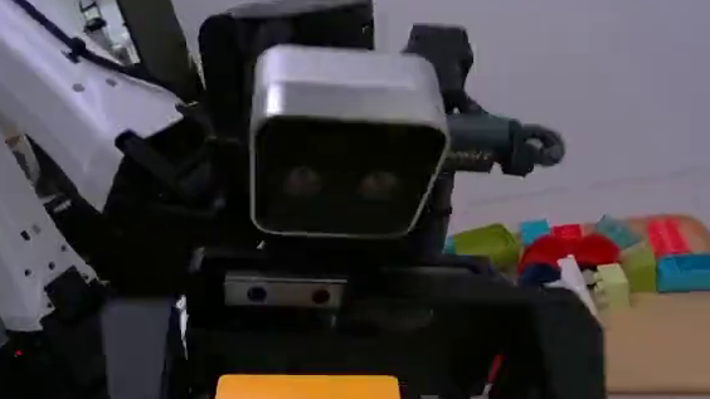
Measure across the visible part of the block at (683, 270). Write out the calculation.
Actual size ≈ 3.6 cm
Edge pixels: (683, 254), (683, 291)
Size in the image = 291 - 254 = 37 px
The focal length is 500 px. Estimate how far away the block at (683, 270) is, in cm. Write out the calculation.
Distance = focal length · actual size / size in the image = 500 · 3.6 / 37 = 48.6 cm
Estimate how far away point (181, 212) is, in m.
0.226
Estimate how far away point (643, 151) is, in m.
0.656
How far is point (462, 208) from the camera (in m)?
0.759
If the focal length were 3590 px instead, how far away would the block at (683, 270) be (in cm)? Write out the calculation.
Distance = focal length · actual size / size in the image = 3590 · 3.6 / 37 = 349.3 cm
